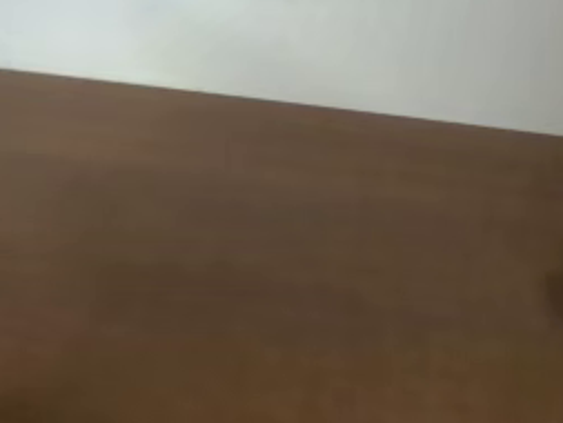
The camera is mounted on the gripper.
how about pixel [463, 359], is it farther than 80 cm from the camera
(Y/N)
N.
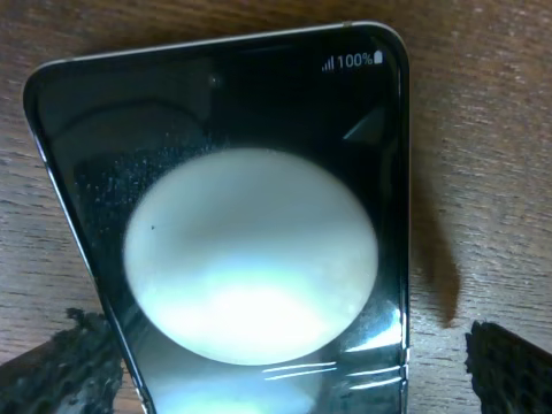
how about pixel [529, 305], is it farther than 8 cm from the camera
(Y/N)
Y.
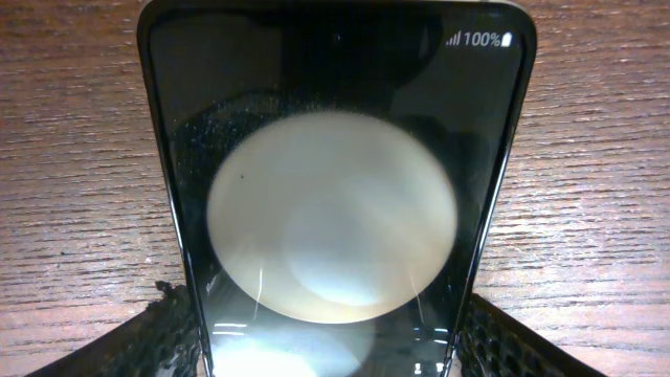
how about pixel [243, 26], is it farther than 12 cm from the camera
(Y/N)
N.
